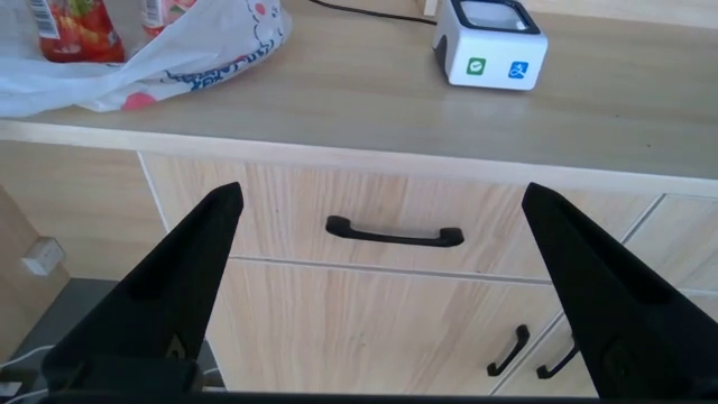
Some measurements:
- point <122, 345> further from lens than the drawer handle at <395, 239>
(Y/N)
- N.
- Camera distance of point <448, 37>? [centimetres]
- About 39.9 cm from the camera.
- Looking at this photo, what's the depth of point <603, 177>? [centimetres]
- It's 31.0 cm away.
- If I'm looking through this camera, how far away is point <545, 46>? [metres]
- Roughly 0.372 m from the viewpoint.
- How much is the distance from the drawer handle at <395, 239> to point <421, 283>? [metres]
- About 0.096 m, straight-line.
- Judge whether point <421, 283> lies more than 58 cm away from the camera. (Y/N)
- N.
